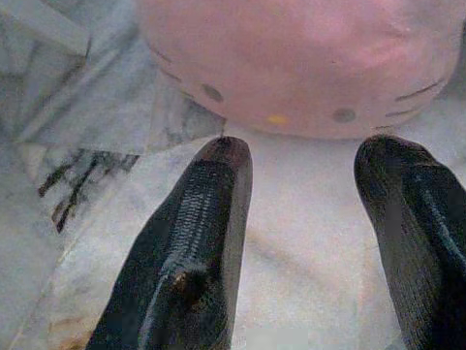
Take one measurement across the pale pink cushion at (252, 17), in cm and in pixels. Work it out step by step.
Physical size ≈ 38.0 cm
Edges: (137, 10), (461, 32)
Size in pixels = sqrt((461 - 137)^2 + (32 - 10)^2) = 325 px
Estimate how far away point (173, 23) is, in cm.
46.3
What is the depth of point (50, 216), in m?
0.72
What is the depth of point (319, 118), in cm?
54.4
